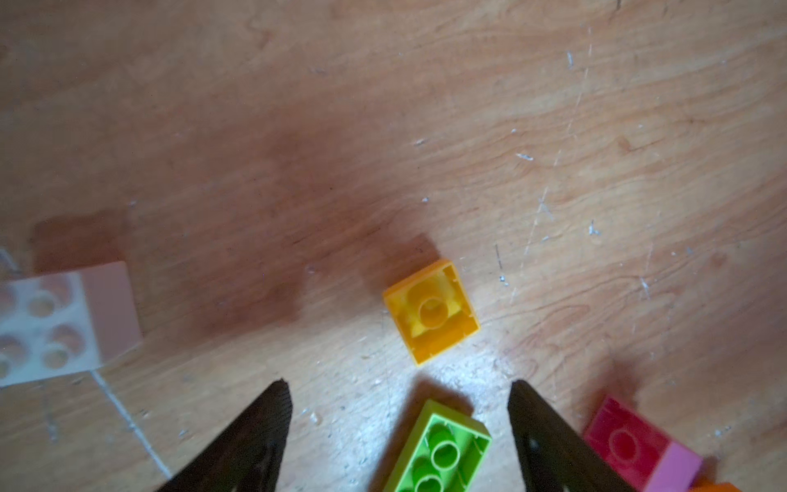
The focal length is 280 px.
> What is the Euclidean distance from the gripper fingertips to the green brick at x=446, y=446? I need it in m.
approximately 0.056m
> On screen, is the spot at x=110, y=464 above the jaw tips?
no
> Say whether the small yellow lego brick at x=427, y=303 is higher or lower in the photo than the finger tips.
higher
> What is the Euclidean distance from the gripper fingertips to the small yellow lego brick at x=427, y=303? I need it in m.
approximately 0.036m
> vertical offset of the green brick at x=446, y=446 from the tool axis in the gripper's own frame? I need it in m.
down 0.051m
